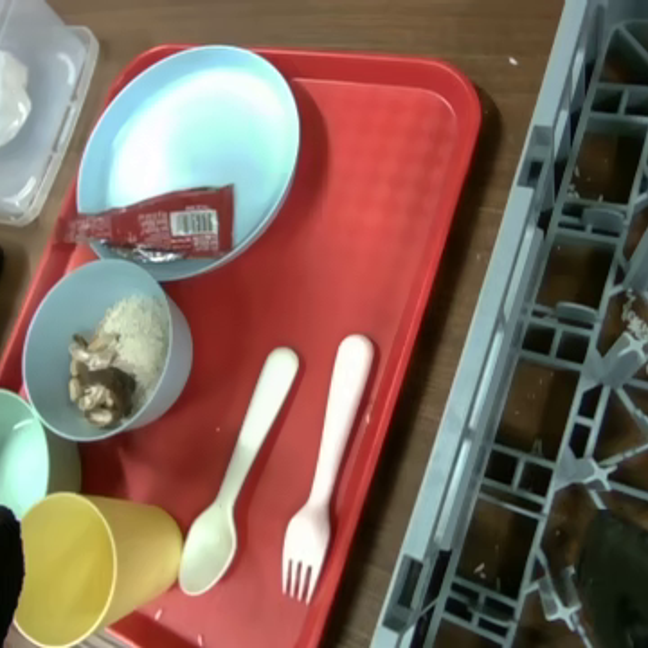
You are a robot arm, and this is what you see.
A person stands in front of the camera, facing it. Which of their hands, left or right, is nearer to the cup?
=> right
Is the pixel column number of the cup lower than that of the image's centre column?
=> yes
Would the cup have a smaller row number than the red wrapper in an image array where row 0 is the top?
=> no
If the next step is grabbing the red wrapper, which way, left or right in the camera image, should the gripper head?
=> left
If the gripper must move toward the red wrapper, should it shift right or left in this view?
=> left
